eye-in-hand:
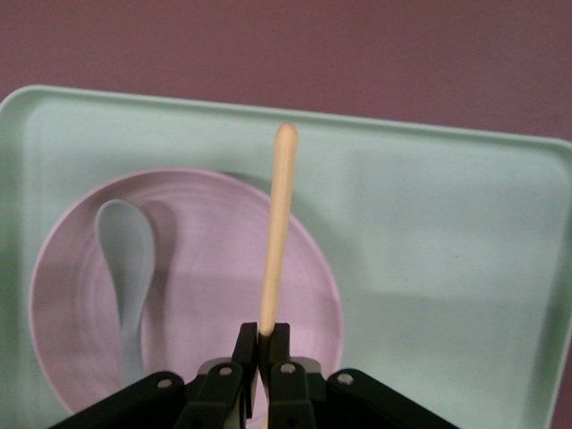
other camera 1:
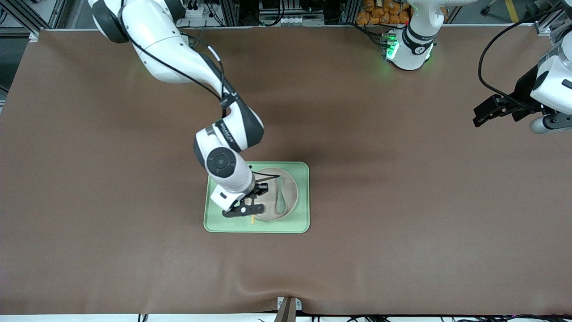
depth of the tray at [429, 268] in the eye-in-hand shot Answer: ~22.2 cm
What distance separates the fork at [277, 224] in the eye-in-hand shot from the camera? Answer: ~13.2 cm
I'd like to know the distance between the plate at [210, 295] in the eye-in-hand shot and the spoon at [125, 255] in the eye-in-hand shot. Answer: ~6.0 cm
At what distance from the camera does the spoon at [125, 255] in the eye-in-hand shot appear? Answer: ~21.8 cm
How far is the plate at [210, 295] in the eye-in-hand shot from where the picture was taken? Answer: ~23.3 cm
